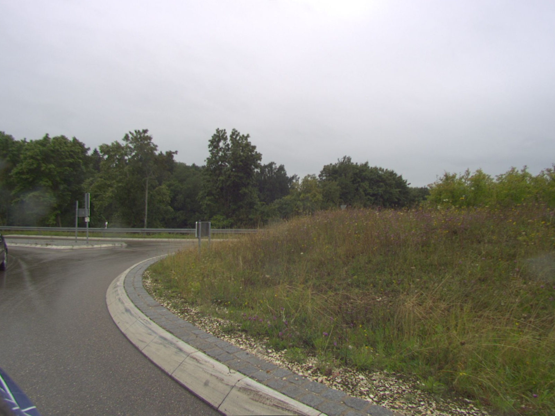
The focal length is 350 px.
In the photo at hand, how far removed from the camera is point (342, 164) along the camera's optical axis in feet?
181

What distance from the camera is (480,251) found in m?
5.90

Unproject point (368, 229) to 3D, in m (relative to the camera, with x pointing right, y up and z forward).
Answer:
(2.05, -0.47, 7.79)

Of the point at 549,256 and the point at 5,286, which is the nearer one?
the point at 549,256

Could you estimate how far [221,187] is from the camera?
37280mm

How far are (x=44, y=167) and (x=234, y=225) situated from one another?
23882 millimetres

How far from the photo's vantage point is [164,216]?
1799 inches

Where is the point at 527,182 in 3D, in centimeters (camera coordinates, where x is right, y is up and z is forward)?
(745, 74, 1036)

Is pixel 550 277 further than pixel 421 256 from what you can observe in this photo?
No

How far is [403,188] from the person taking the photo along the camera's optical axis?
218ft

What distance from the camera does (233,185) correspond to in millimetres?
36537

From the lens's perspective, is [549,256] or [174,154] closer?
[549,256]

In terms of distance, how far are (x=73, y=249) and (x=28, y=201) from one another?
26749 millimetres

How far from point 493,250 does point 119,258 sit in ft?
43.4

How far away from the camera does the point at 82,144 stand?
47.8 metres

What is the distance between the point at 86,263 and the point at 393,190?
5724 cm

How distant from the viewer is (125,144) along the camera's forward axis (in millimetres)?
40777

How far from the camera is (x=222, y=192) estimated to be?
41490 mm

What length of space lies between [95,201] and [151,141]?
9.39 meters

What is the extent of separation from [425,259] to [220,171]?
36.6 m

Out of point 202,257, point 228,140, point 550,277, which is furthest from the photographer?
point 228,140

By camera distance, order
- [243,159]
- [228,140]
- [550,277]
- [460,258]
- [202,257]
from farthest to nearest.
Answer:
[228,140] > [243,159] > [202,257] > [460,258] > [550,277]

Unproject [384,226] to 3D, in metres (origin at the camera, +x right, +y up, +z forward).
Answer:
(2.42, -0.41, 7.80)
